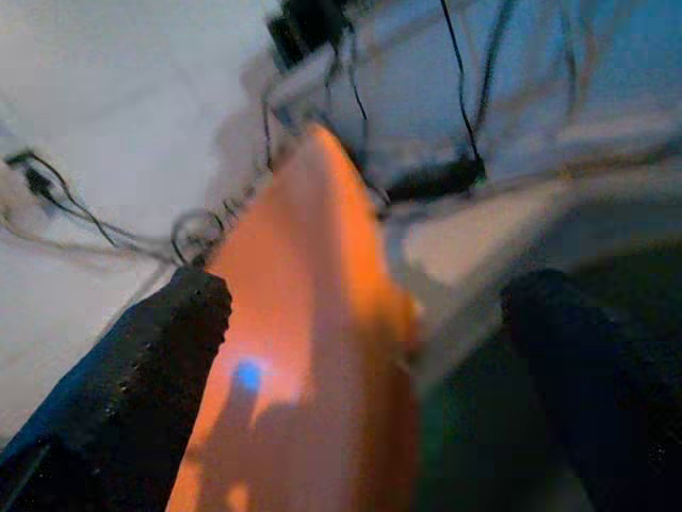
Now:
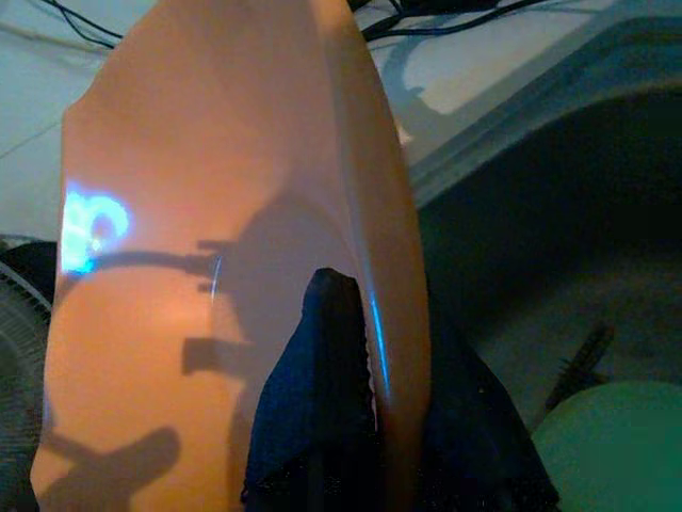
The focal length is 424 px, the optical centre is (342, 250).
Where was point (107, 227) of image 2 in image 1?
hidden
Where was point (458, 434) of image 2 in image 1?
on the gripper
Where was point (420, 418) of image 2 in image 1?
on the gripper
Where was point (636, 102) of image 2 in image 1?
[613, 258]
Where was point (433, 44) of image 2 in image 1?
[425, 227]
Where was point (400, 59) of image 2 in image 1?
[399, 241]
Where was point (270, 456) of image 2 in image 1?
on the gripper
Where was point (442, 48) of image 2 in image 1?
[434, 230]
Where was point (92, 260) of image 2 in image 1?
hidden
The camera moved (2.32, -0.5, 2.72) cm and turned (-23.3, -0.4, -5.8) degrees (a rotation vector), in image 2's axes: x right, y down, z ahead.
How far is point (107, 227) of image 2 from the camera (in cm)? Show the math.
In image 1: hidden, so can't triangulate
Estimated depth ≈ 19.8 cm
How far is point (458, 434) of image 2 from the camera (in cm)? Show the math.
In image 1: it moves with the camera, so can't triangulate
Estimated depth ≈ 5.8 cm
